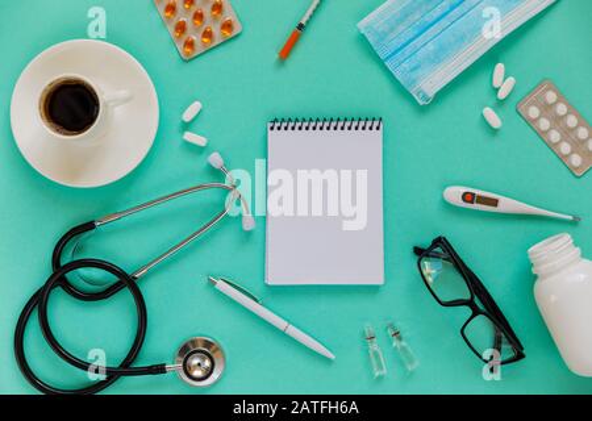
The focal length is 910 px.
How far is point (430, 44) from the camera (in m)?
0.847
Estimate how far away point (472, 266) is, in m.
0.856
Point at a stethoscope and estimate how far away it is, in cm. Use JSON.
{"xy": [188, 355], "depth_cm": 85.4}
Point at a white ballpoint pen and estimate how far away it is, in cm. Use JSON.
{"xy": [267, 315], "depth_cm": 84.3}
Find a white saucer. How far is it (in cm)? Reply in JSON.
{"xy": [121, 124], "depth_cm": 82.2}
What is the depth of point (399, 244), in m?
0.857
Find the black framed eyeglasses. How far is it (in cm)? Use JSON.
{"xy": [472, 296], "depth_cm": 82.9}
